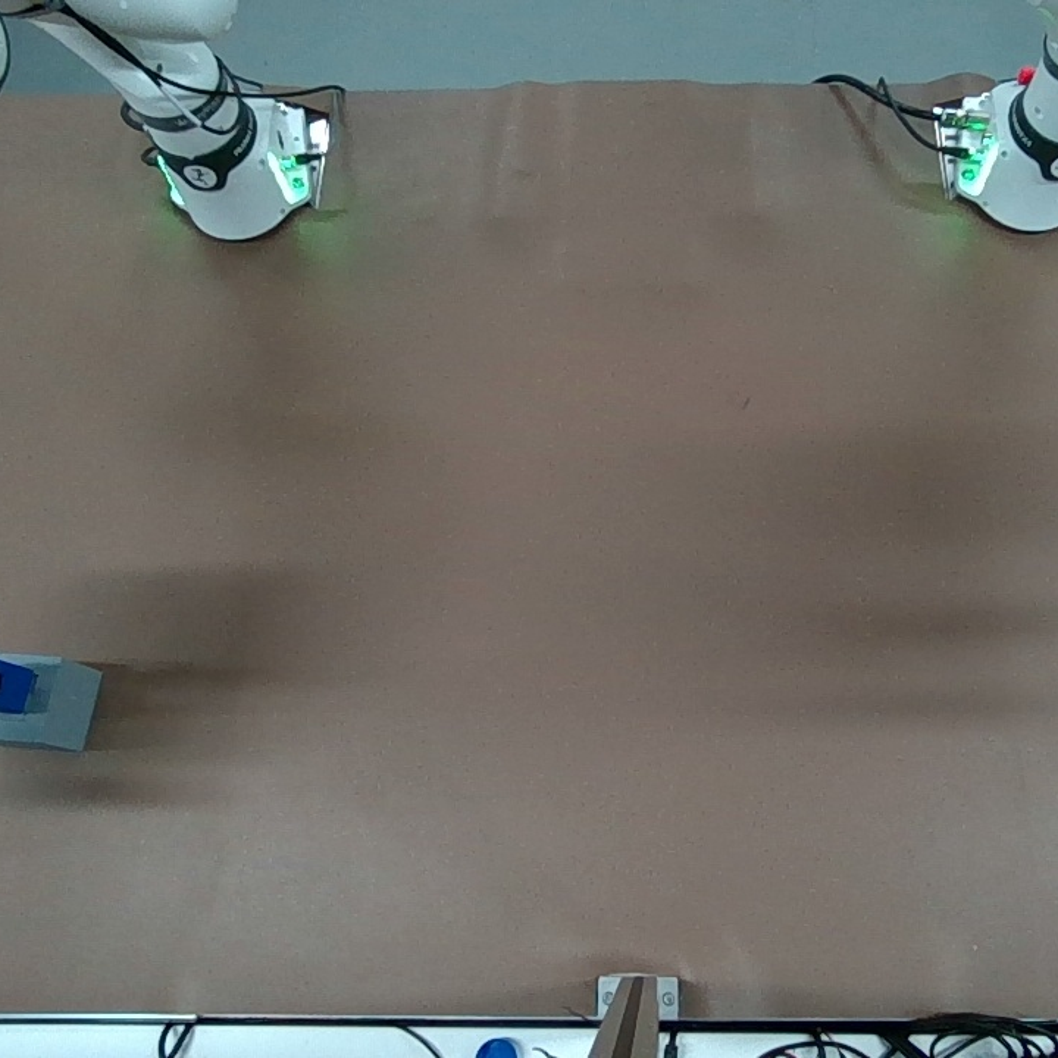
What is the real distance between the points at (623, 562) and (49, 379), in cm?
77.0
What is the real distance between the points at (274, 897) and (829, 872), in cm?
57.6
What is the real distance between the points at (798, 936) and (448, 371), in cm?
76.9
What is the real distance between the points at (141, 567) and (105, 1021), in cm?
48.0
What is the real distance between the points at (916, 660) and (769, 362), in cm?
40.7
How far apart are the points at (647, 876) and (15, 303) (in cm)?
108.3
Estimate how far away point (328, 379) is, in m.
1.220
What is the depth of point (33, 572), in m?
1.138
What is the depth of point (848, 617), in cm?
109.8
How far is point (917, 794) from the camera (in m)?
1.025
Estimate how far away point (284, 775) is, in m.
1.048
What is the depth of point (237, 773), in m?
1.048
